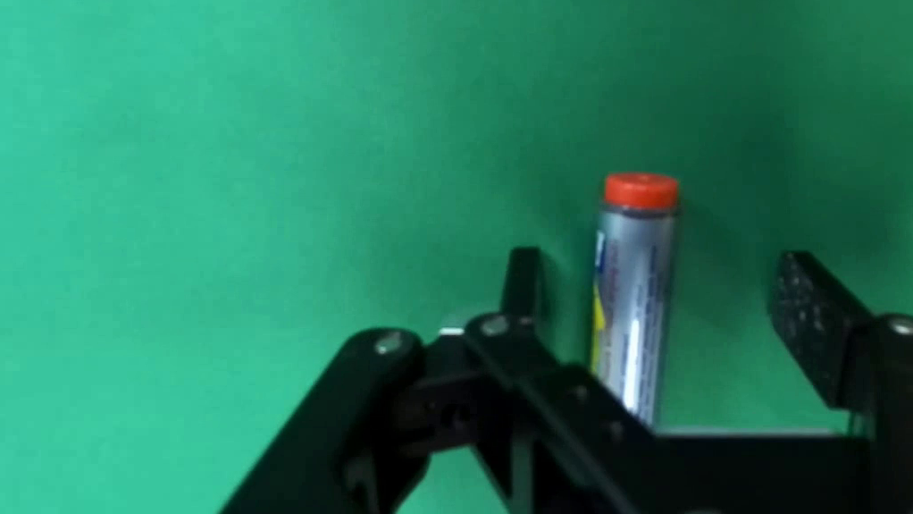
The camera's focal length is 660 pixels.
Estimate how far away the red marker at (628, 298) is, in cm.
16.1
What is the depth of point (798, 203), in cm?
16.6
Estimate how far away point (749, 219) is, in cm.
16.6
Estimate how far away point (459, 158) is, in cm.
15.8
